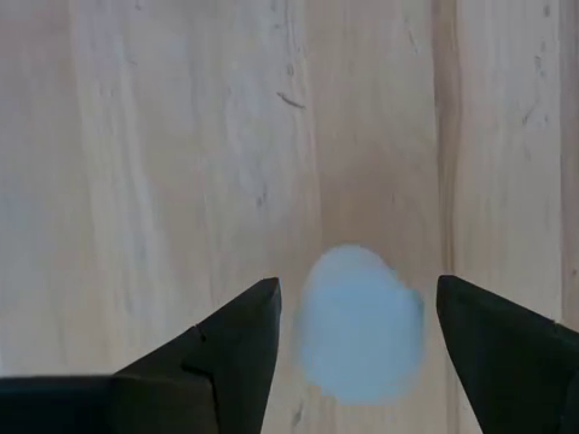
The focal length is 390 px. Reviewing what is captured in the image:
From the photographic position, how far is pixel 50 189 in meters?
0.17

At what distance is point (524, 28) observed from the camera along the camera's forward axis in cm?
13.9

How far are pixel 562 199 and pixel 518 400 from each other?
4.22 inches

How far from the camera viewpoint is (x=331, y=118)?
0.15 m

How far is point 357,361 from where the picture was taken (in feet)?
0.32

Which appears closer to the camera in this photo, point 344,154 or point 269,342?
point 269,342

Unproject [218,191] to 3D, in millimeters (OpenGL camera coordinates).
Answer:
(-27, 10, -158)

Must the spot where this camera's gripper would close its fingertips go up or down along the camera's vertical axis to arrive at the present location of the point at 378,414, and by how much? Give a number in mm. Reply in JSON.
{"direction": "down", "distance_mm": 61}

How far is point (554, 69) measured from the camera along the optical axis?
0.455 ft

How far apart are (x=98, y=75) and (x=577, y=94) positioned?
0.607ft

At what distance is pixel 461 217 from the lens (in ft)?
0.48

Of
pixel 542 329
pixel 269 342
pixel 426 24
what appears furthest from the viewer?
pixel 426 24

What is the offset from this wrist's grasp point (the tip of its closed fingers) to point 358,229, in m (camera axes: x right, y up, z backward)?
(0.008, 0.015, -0.044)

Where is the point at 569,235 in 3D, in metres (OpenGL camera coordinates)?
(0.110, -0.007, -0.143)

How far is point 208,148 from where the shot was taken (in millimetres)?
157

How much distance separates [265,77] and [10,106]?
103 millimetres

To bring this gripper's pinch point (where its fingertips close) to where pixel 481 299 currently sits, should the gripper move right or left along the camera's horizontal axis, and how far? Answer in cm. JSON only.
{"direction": "right", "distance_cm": 2.3}

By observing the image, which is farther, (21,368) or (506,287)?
(21,368)

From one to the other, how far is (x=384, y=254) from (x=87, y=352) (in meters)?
0.13

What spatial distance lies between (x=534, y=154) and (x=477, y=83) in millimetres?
35

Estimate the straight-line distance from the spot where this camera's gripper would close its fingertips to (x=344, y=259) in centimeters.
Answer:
4.5

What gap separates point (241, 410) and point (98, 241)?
0.386 ft

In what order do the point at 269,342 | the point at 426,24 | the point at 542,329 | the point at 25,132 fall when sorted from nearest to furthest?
the point at 542,329
the point at 269,342
the point at 426,24
the point at 25,132

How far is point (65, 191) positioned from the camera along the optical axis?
16.5 cm

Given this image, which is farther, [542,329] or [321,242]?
[321,242]

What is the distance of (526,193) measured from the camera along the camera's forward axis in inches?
5.65

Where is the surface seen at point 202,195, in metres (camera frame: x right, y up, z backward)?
(-0.034, 0.008, -0.159)
